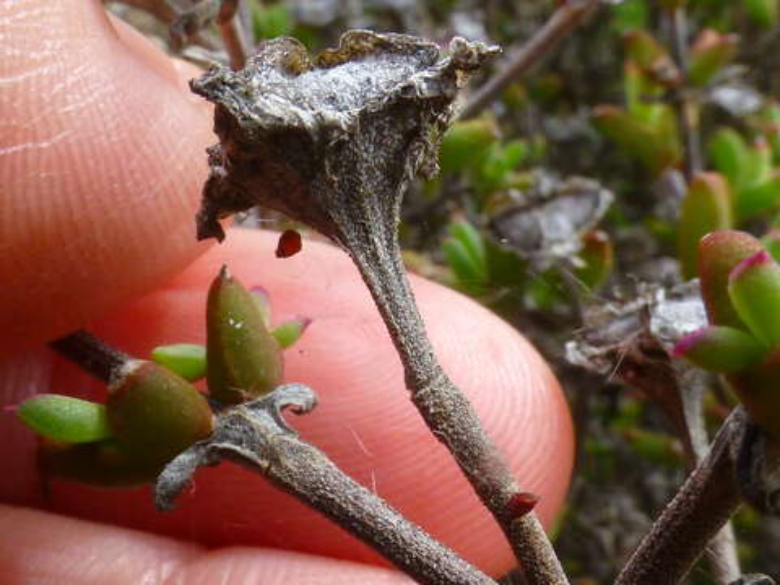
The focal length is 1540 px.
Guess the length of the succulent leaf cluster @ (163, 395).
Roughly 16 mm.
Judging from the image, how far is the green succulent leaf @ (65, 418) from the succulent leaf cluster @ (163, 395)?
Around 6 mm, point to point.
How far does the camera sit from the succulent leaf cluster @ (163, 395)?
Roughly 78 mm from the viewpoint.
